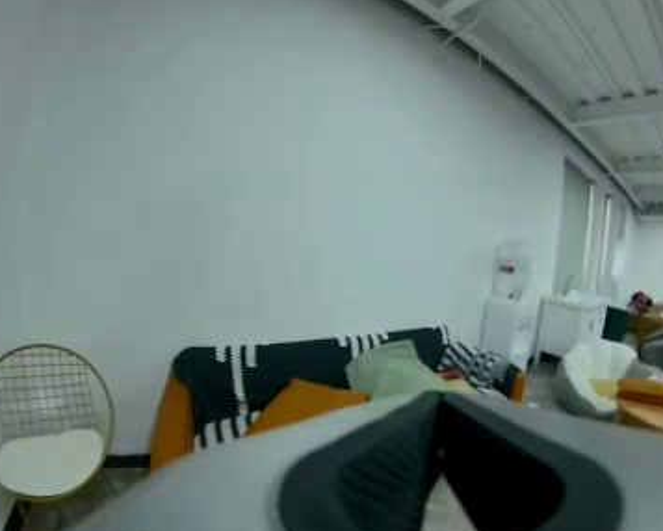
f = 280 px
deeper of the spot at (296,335) and the spot at (522,130):
spot at (522,130)
farther of the spot at (580,214) and the spot at (325,333):
spot at (580,214)
which farther the spot at (604,368) vs the spot at (242,64):
spot at (604,368)
the spot at (318,344) depth (from camera) (metres):
1.49
real distance the spot at (580,214) to the spot at (522,130) (metres):
1.96
line length the spot at (242,64) to the spot at (325,333) (metres):
1.39
